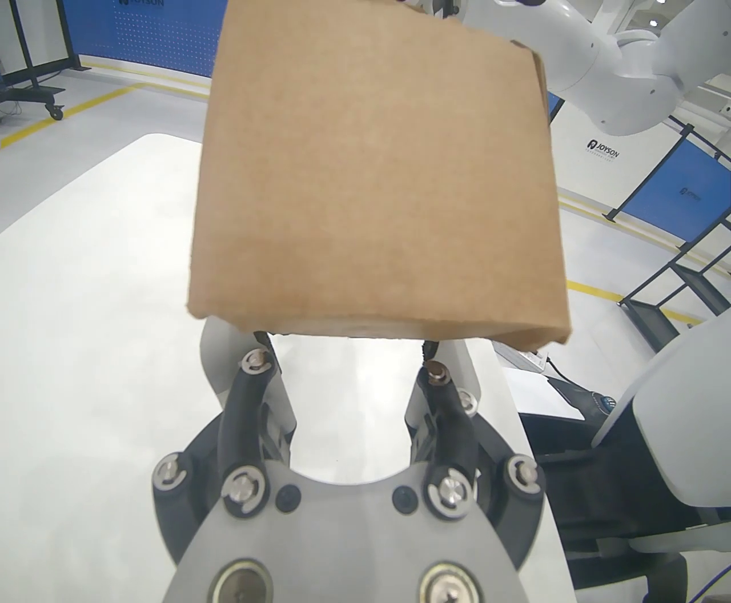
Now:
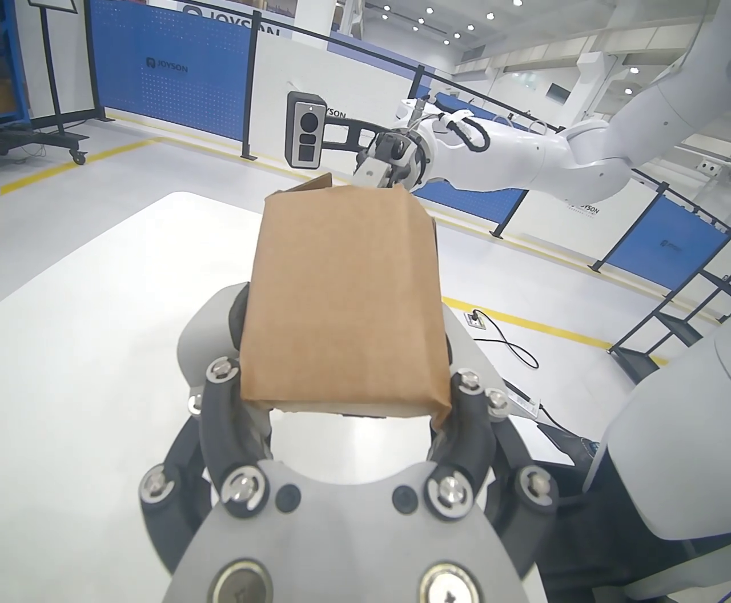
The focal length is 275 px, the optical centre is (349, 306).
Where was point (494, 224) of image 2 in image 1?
hidden
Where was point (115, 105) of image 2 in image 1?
[89, 52]
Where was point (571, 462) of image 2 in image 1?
[581, 417]
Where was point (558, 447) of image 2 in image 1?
[569, 401]
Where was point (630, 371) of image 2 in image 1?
[640, 324]
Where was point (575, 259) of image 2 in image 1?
[590, 207]
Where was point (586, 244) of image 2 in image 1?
[602, 191]
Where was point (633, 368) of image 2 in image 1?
[642, 321]
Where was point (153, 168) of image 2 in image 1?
[134, 118]
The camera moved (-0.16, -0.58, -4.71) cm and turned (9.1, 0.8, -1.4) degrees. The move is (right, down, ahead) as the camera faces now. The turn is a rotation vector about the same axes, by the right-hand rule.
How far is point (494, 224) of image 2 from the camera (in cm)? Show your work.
In image 1: hidden, so can't triangulate
Estimated depth ≈ 307.7 cm
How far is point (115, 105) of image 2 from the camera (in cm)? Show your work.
In image 1: (89, 52)
Lens distortion: too large to triangulate
Estimated depth ≈ 251.1 cm
